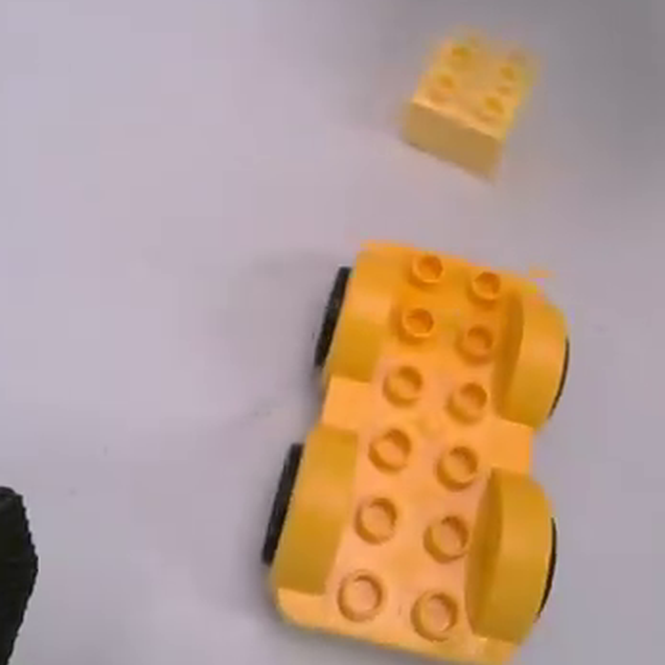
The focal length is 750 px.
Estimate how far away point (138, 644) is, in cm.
16.0
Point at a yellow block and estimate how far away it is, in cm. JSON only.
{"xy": [416, 545], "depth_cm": 16.4}
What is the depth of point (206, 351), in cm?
19.7
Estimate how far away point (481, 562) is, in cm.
16.2
